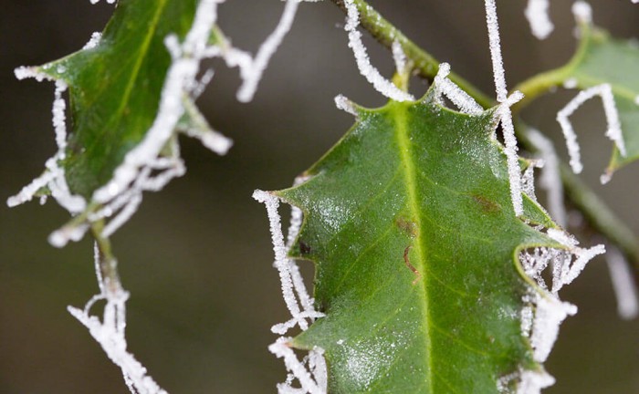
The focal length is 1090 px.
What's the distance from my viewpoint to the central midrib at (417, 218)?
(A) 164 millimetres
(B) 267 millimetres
A
